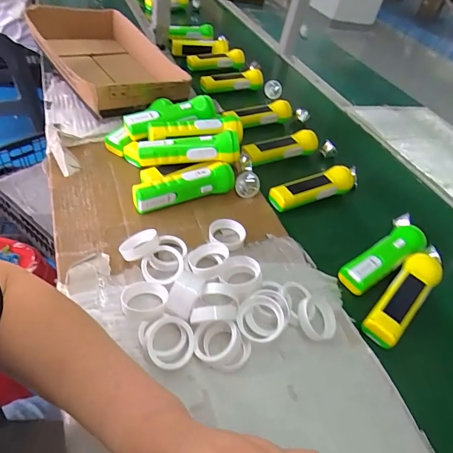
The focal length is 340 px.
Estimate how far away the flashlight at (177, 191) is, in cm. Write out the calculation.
Edges: (132, 195), (233, 169)
Actual span ≈ 16.8 cm
Span in pixels = √((233 − 132)² + (195 − 169)²) = 104 px
Distance = focal length × actual span / span in pixels = 340 × 16.8 / 104 = 54.9 cm
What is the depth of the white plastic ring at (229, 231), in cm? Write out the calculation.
Edges: (208, 232), (246, 232)
Actual span ≈ 5.6 cm
Span in pixels = 246 − 208 = 38 px
Distance = focal length × actual span / span in pixels = 340 × 5.6 / 38 = 50.1 cm
